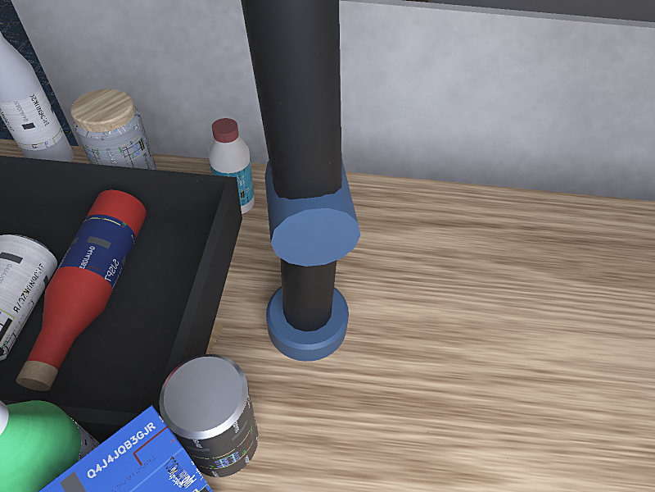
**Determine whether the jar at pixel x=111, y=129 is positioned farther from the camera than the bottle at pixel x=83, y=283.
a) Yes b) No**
a

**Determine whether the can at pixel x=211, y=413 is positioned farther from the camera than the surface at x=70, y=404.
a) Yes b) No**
b

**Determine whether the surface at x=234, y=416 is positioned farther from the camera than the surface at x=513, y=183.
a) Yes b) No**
b

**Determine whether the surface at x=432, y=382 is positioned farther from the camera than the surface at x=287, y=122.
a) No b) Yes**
b

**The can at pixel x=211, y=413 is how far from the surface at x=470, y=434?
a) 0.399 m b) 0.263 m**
b

